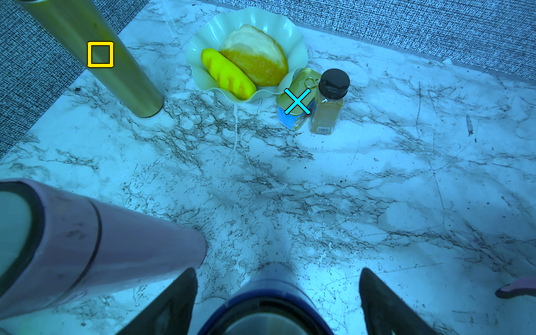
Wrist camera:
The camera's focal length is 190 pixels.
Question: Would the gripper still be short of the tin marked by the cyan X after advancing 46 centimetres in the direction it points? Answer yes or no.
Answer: no

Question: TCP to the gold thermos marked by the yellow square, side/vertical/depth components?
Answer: 24.0 centimetres left / 10.5 centimetres up / 23.7 centimetres forward

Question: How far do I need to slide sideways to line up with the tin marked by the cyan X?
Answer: 4.1 centimetres right

